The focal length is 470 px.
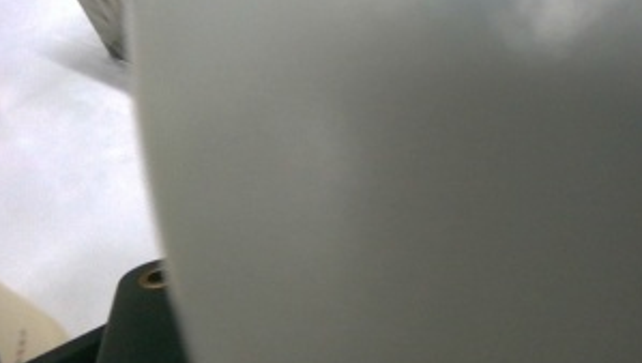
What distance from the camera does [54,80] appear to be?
1.078 feet

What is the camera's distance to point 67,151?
0.949 feet

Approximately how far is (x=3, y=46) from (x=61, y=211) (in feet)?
0.56

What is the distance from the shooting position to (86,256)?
247mm

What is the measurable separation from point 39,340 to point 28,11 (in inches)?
11.60

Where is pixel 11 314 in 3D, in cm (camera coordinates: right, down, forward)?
(-11.0, 4.7, 18.0)

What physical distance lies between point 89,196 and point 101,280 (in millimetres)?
54

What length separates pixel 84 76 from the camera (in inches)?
12.96

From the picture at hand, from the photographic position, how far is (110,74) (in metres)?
0.33

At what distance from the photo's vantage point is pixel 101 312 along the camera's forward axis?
9.00 inches

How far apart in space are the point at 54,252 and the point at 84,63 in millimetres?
150

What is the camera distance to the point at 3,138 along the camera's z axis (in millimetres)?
300

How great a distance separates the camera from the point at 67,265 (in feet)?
0.80

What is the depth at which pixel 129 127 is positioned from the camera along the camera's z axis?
0.30 m

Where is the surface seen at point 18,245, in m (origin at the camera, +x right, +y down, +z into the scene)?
(-0.153, 0.032, 0.254)

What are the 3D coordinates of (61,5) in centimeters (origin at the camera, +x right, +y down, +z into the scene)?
(-20.4, -14.0, 38.4)

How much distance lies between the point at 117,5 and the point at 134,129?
0.07 metres

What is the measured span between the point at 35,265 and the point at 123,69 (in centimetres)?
14.3
